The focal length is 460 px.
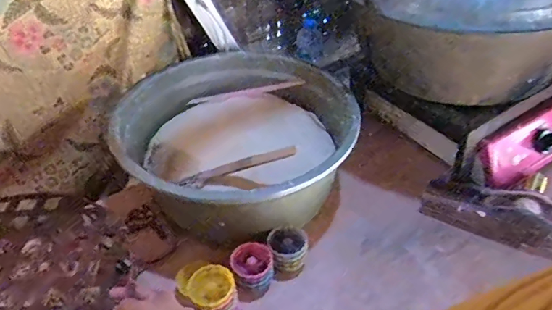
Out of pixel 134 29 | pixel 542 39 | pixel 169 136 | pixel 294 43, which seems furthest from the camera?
pixel 294 43

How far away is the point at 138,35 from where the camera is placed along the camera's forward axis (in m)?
0.831

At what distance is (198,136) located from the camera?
952 mm

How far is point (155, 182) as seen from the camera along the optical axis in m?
0.686

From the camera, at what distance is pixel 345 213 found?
807 millimetres

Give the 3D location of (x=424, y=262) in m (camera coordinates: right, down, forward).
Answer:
(0.243, 0.175, 0.742)

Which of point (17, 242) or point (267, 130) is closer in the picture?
point (17, 242)

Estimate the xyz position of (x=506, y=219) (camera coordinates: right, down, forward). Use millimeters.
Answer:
(381, 106, 753)

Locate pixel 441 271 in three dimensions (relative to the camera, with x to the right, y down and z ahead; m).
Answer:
(0.264, 0.185, 0.726)

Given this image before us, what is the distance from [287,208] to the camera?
2.719ft

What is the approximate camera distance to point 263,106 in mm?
954

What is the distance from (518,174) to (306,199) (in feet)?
1.276

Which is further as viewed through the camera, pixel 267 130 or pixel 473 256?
pixel 267 130

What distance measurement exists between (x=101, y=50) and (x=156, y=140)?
0.193 m

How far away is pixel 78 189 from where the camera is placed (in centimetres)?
89.3

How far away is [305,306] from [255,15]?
2.336ft

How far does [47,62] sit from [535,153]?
868 mm

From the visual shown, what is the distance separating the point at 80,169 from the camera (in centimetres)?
88.7

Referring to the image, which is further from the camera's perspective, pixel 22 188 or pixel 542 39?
pixel 22 188

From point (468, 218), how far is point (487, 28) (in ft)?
1.034

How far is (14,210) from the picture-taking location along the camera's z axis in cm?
73.1

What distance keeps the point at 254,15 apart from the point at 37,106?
0.549 metres

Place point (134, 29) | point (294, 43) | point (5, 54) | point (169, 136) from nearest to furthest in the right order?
point (5, 54)
point (134, 29)
point (169, 136)
point (294, 43)
